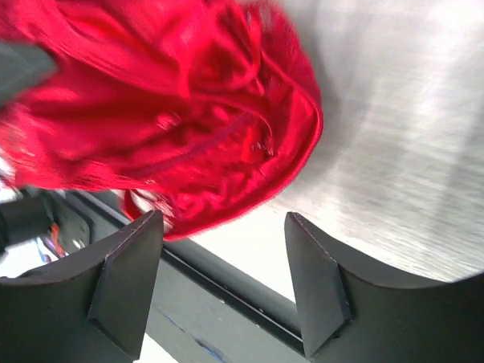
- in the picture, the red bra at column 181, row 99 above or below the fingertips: above
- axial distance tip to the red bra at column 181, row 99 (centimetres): 5.5
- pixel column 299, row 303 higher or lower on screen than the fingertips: lower
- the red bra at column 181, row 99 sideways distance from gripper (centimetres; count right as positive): -2.2
